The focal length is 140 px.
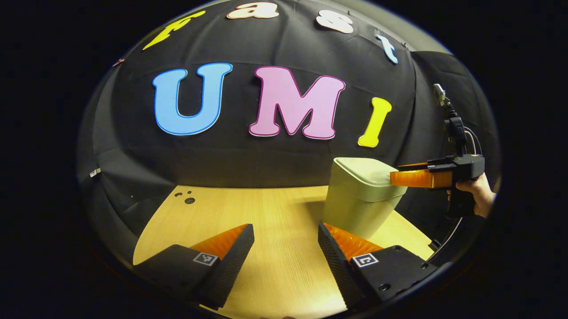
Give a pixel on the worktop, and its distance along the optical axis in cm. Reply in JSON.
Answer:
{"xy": [275, 212], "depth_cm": 55.3}

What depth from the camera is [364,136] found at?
22.29 inches

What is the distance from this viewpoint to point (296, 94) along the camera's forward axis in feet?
1.520

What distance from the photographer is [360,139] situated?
1.874 feet

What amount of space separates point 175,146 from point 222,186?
1.041 feet

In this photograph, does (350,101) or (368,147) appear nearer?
(350,101)

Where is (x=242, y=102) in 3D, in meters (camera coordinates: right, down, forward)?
(-0.151, -0.242, 0.440)

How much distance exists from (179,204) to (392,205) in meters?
0.833

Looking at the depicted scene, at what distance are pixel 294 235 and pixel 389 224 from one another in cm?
44.1

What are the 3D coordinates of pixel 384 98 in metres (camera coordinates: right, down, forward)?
(0.471, -0.349, 0.483)

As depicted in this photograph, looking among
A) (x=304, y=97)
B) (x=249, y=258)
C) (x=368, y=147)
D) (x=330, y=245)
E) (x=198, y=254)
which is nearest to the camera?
(x=198, y=254)

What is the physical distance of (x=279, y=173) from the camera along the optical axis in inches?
25.60

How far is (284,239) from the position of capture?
417 millimetres

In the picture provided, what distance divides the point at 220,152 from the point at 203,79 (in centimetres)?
33.2

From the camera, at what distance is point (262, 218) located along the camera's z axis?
51.0 cm

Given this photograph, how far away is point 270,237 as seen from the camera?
0.421m

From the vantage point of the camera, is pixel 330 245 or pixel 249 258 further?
pixel 249 258

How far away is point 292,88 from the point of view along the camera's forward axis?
0.451 m
